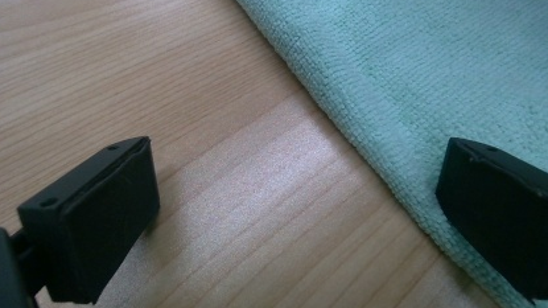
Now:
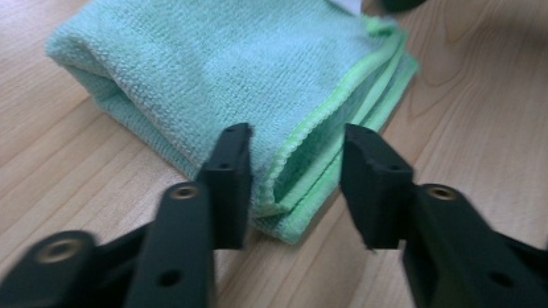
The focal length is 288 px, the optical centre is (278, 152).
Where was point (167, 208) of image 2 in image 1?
on the gripper
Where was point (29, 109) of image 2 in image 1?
[252, 76]
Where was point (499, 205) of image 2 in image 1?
out of view
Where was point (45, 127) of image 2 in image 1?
[267, 100]
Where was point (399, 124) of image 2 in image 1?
out of view
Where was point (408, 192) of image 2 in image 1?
on the gripper
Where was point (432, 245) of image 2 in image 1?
on the gripper
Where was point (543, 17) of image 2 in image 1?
out of view
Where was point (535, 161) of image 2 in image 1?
out of view
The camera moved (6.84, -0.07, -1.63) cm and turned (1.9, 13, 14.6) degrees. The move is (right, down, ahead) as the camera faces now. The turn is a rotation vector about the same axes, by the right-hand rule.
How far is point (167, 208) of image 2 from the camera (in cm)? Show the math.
In image 1: it moves with the camera, so can't triangulate
Estimated depth ≈ 6.6 cm
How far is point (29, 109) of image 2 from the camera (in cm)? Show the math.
In image 1: (252, 76)
Lens distortion: small
With the camera's turn undone = (252, 76) rotated by (-1.9, -13, -14.6) degrees = (166, 100)
Shift in x = 166 - 29 = 137 px
Pixels from centre = 166 - 278 = -112 px
Depth = (focal length × move right - pixels from centre × move ahead) / shift = (288 × 6.84 - (-112) × (-1.63)) / 137 = (1969.92 - 182.56) / 137 = 1787.36 / 137 = 13.0 cm
